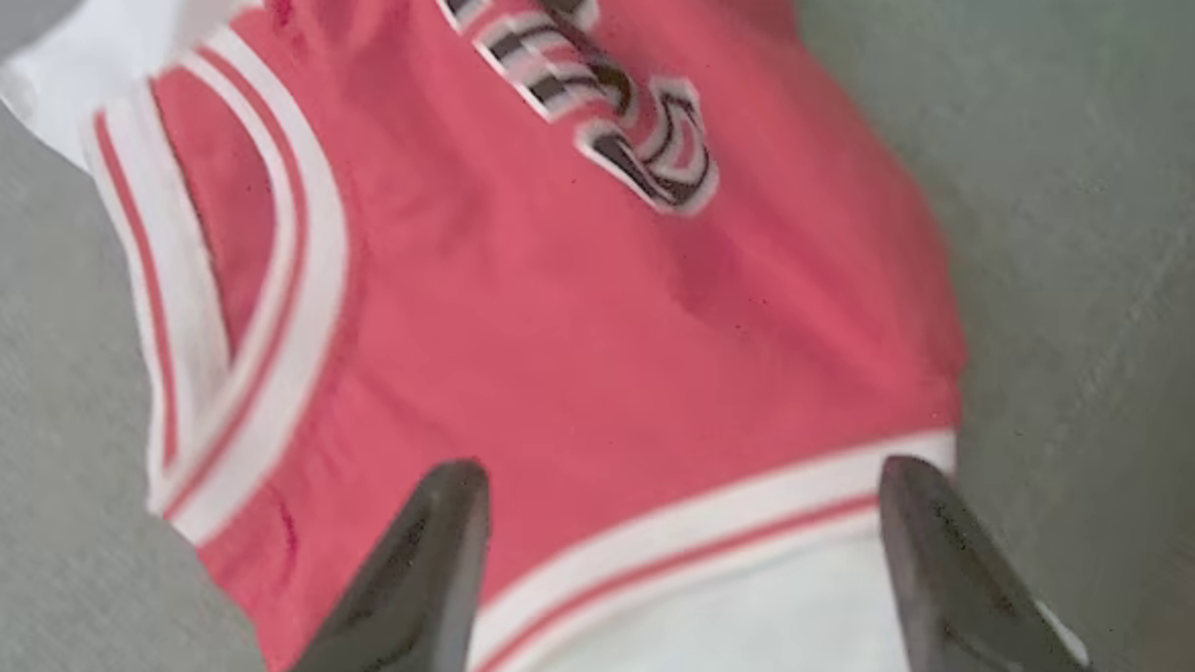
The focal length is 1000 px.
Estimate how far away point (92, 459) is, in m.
0.275
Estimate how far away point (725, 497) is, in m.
0.218
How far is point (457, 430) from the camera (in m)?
0.234
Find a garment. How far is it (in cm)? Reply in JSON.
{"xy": [516, 212], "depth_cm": 23.7}
